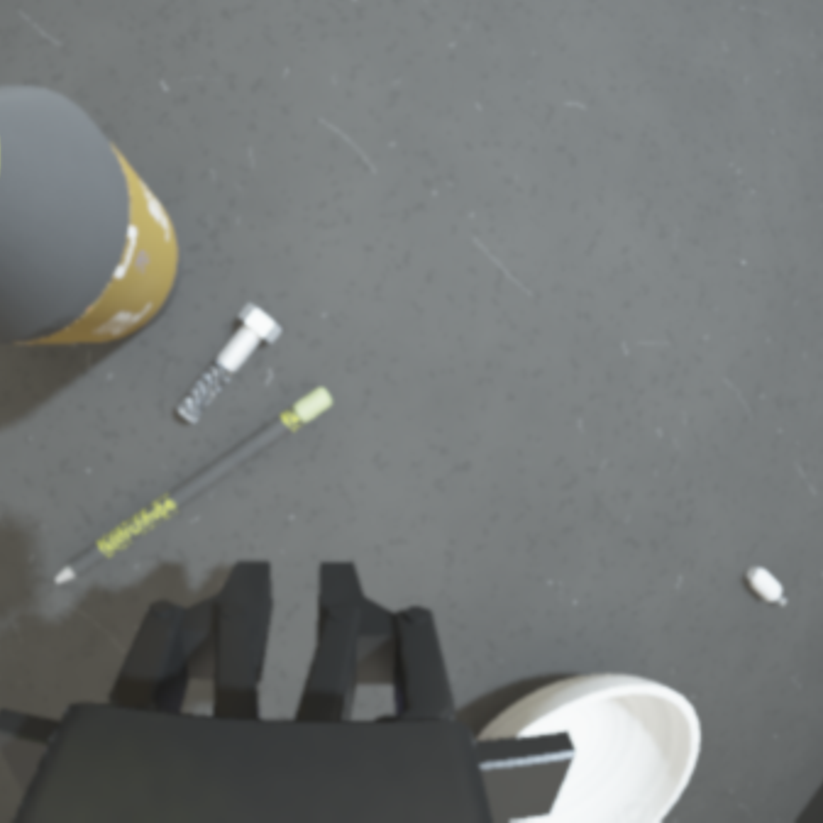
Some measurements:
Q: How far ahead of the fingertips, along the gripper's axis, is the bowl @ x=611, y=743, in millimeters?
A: approximately 50 millimeters
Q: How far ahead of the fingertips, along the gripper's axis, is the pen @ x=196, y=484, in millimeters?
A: approximately 61 millimeters
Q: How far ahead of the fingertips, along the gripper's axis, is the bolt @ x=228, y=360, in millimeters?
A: approximately 69 millimeters
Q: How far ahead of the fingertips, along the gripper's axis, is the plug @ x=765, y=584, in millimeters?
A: approximately 73 millimeters
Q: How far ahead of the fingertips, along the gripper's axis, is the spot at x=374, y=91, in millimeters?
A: approximately 106 millimeters
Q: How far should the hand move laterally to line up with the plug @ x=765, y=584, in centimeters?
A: 21.9 centimeters to the right
